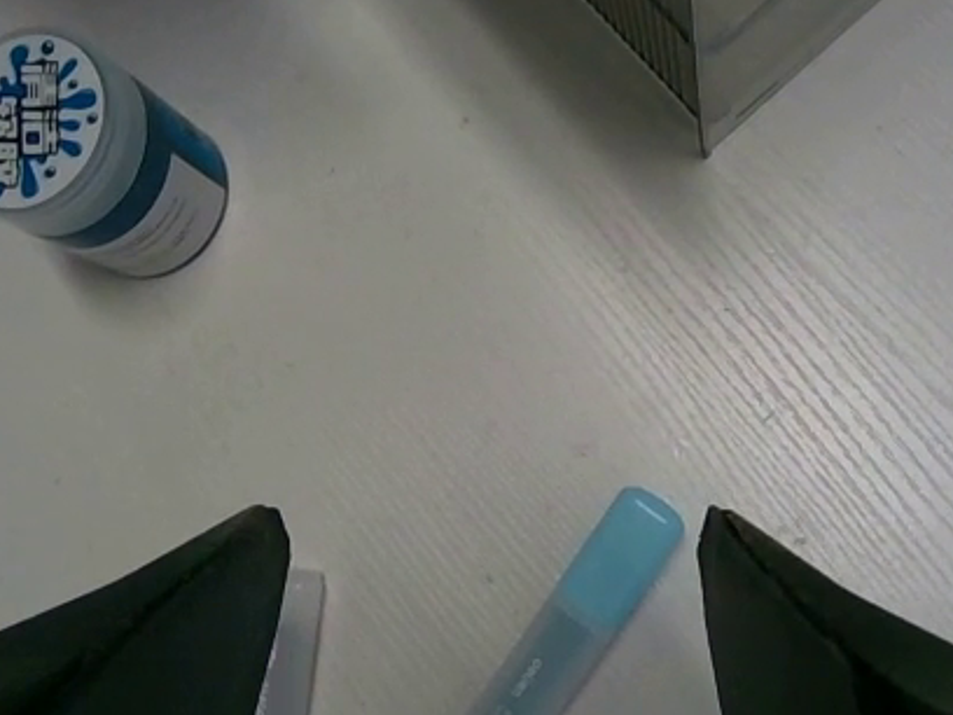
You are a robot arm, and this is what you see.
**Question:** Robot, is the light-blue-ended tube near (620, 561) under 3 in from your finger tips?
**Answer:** No

